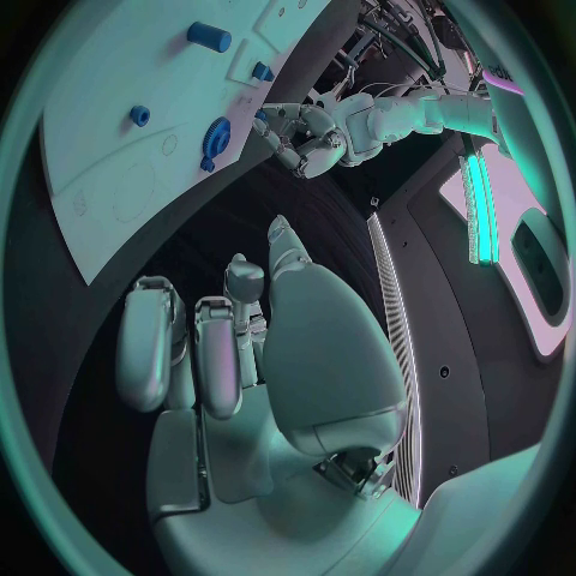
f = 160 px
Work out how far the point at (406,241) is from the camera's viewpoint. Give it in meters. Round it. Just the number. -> 2.05
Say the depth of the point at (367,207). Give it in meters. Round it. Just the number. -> 2.87
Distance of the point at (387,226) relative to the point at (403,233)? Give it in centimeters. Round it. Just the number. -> 40
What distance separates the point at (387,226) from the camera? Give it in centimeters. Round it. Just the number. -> 247
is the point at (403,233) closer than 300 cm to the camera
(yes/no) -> yes
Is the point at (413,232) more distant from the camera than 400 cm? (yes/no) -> no
